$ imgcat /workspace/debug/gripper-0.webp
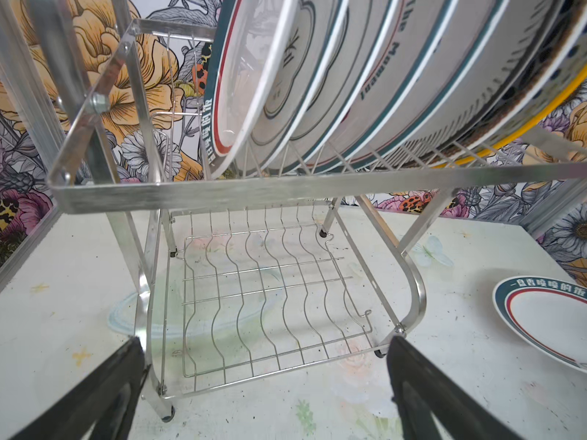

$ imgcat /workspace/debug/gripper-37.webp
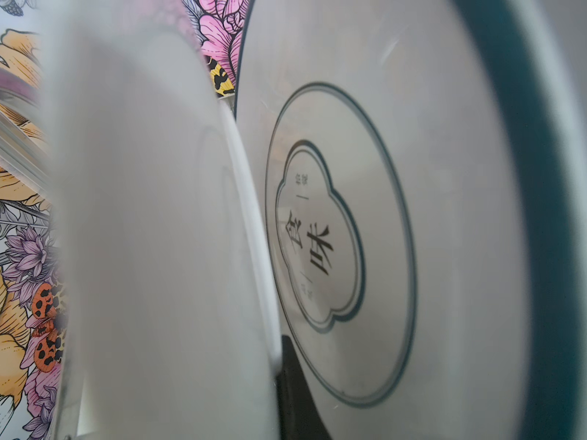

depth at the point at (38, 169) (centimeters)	37.0
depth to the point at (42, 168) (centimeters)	37.5
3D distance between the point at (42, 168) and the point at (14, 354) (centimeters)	27.5
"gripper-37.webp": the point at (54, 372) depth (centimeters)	39.5
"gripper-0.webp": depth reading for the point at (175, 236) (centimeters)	46.5
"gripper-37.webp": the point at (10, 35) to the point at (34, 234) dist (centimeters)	28.2
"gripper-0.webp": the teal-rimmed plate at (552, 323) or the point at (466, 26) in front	point at (466, 26)
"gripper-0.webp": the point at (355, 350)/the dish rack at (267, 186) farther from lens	point at (355, 350)
